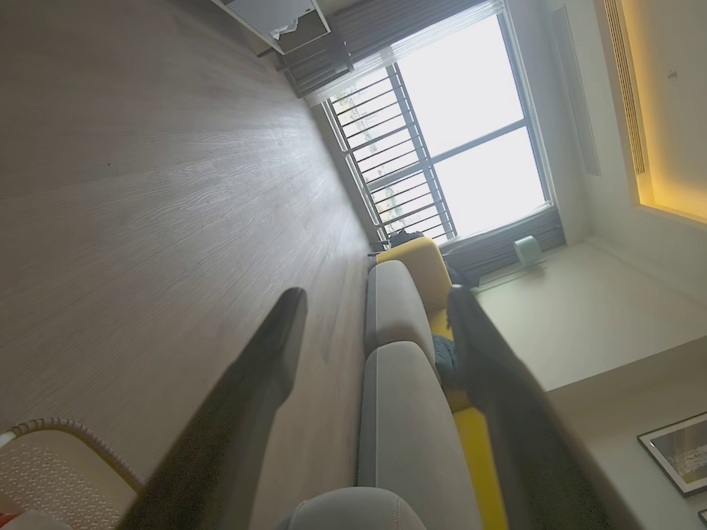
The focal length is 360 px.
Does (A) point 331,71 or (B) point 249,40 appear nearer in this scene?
(B) point 249,40

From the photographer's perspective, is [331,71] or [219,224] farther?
[331,71]

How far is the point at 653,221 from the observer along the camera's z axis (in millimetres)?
2647

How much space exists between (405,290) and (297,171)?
3.463 feet

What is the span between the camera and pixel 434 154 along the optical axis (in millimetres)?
3697

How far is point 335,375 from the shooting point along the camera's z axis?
158.3 cm

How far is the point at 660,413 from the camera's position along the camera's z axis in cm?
205.7

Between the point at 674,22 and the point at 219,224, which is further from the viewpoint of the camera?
the point at 674,22

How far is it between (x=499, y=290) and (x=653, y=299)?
4.220 ft

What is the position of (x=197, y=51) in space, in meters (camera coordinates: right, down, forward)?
(-0.631, -0.860, 1.469)

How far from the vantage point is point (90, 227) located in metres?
0.708

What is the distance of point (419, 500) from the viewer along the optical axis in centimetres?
111.1

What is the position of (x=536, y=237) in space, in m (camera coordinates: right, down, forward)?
(1.989, -0.301, 3.780)

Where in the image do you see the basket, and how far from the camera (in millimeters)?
(57, 460), 413 millimeters

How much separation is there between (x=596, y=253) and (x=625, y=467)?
7.007ft

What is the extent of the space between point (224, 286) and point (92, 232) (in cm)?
38.0

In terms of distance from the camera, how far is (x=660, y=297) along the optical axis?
99.15 inches

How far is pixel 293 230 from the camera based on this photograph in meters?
1.767
